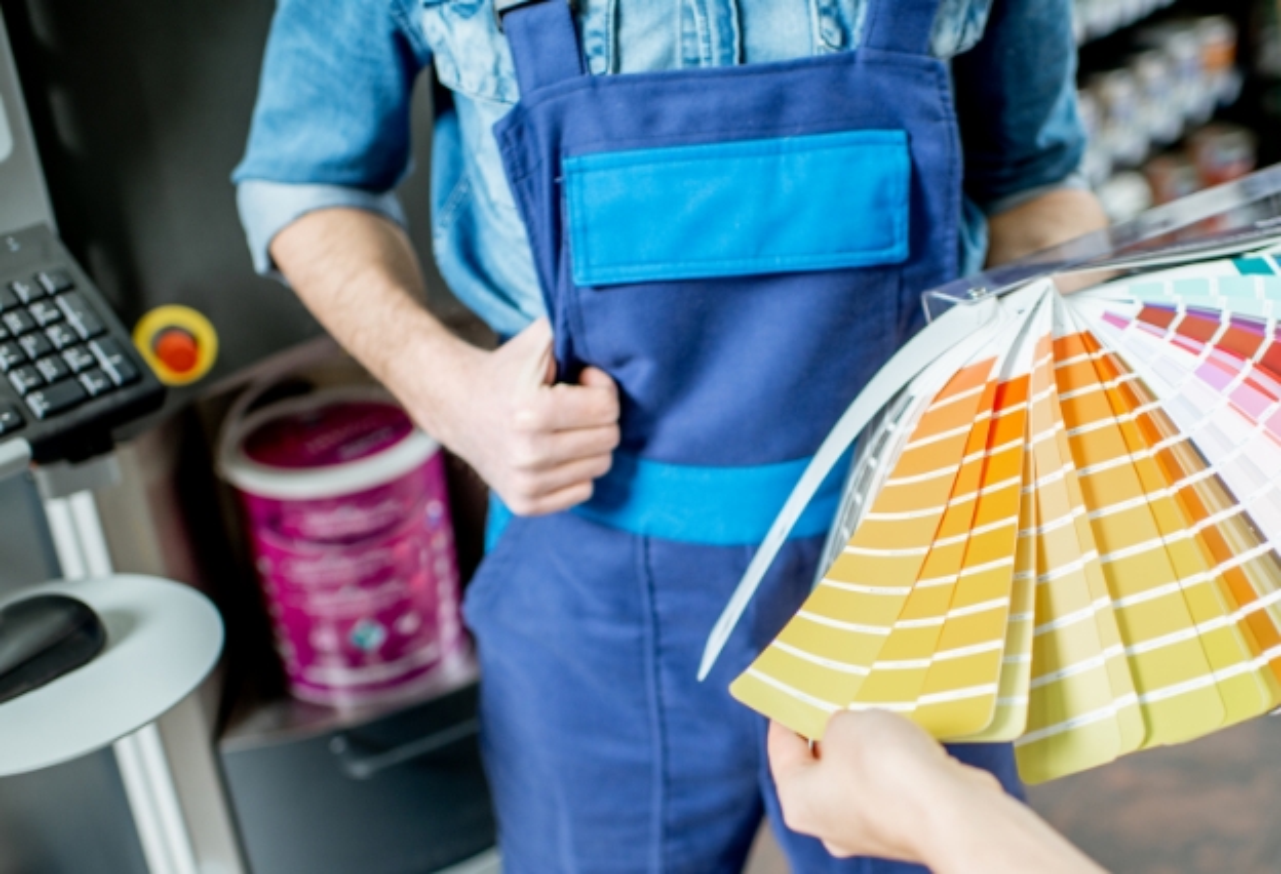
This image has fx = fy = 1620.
[INFO] the point at (807, 347) depth value: 101.7 cm
[INFO] camera proximity the shirt cuff at (294, 206) vs the light blue chest pocket at (738, 206): The light blue chest pocket
[INFO] the pink paint bucket at (347, 544) depth (from camera): 129.9 cm
